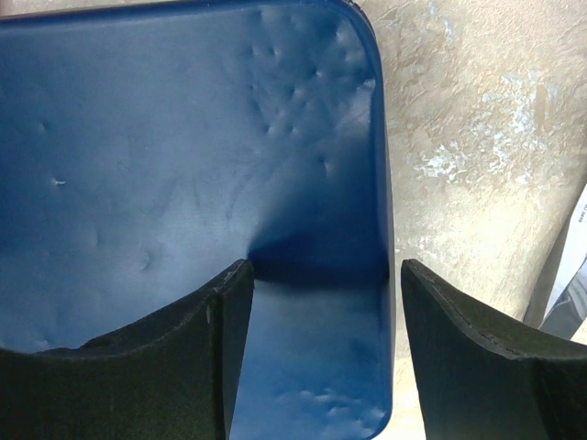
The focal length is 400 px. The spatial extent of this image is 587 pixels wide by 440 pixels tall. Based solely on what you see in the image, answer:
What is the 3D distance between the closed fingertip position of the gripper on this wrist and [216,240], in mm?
42

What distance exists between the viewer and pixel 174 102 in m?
0.134

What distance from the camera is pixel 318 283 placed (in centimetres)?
14.8

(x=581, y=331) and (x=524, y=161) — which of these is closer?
(x=524, y=161)

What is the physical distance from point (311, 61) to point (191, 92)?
4.0 centimetres

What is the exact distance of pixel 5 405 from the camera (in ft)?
0.141

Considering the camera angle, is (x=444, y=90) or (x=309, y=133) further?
(x=444, y=90)

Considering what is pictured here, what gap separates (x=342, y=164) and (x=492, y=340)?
0.246 feet

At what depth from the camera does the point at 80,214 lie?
0.155 m

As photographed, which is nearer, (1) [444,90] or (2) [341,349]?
(2) [341,349]

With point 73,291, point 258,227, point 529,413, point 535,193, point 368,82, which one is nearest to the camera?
point 529,413

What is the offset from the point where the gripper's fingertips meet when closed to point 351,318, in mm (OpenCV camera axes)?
(10, 20, 2)

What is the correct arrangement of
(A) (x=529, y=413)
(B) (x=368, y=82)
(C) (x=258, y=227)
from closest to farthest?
(A) (x=529, y=413) → (B) (x=368, y=82) → (C) (x=258, y=227)

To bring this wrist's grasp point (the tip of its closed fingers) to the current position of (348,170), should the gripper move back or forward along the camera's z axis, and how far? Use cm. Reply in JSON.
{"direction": "back", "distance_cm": 1.8}

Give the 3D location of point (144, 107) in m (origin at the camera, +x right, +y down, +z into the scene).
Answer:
(-0.049, -0.037, 0.137)

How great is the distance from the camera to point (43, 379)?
48 millimetres

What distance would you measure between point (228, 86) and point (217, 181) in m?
0.032

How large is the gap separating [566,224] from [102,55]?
217 millimetres

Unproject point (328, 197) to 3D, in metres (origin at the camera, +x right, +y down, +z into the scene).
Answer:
(0.012, -0.008, 0.135)

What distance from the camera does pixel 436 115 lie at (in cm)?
18.7

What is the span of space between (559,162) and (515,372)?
6.72 inches

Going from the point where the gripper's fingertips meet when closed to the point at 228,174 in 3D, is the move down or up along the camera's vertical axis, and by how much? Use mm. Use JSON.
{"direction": "up", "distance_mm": 33}

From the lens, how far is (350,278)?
0.144 m

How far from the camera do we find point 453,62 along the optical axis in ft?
0.586

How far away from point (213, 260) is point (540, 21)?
6.88 inches

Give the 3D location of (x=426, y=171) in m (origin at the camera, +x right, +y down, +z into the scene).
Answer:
(0.067, -0.024, 0.196)

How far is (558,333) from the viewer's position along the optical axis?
7.63 inches
